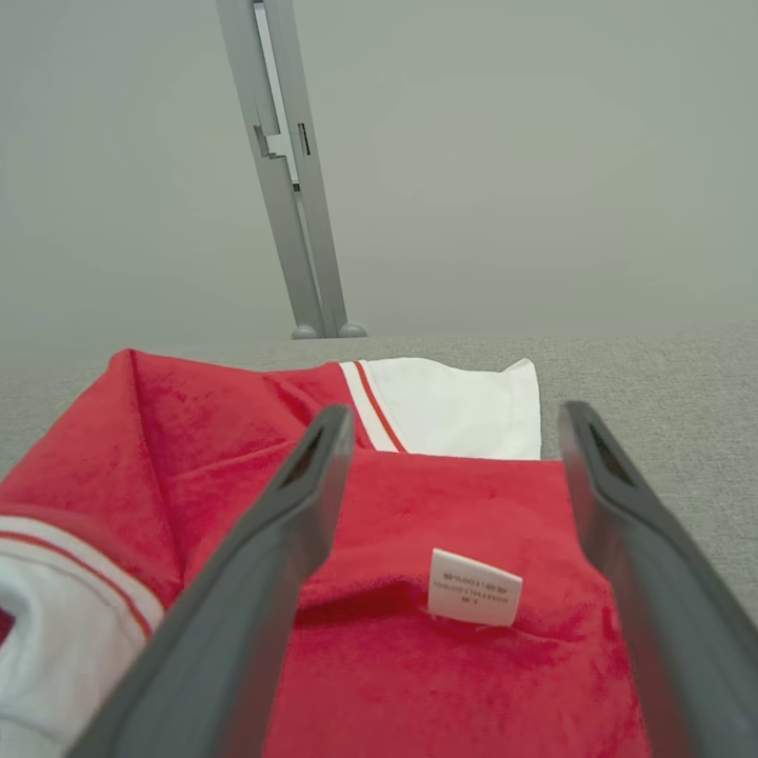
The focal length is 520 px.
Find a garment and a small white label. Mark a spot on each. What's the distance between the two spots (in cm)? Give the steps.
Garment: pixel (437, 504), depth ≈ 21.4 cm
Small white label: pixel (475, 587), depth ≈ 15.2 cm
Gap in the image plane ≈ 1.4 cm
Depth gap = 21.4 − 15.2 = 6.2 cm
Distance = √(gap in the image plane² + depth gap²) = √(1.4² + 6.2²) = 6.4 cm
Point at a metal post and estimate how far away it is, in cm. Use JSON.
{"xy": [290, 170], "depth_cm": 65.4}
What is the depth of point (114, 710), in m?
0.05
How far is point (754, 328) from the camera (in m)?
0.40
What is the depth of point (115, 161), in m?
0.65
